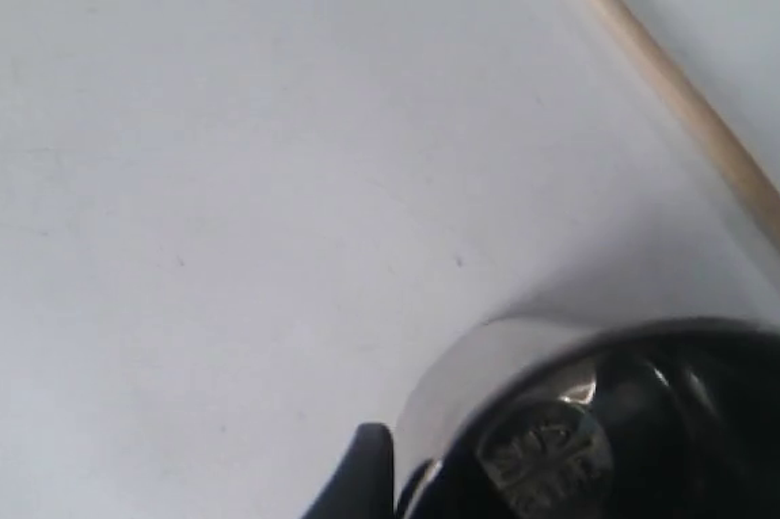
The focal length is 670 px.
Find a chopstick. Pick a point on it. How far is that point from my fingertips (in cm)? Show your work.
Where the fingertips would meet: at (408, 472), depth ≈ 12.0 cm
Chopstick: at (727, 163), depth ≈ 18.0 cm
Ahead = object depth − fingertip depth = 18.0 − 12.0 = 6.0 cm
Right of the fingertips ≈ 8.6 cm
Down from the fingertips ≈ -6.7 cm
Total distance = √(ahead² + right² + down²) = √(6.0² + 8.6² + (-6.7)²) = 12.4 cm
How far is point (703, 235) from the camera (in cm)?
17.8
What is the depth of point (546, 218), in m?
0.171
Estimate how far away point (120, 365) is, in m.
0.154
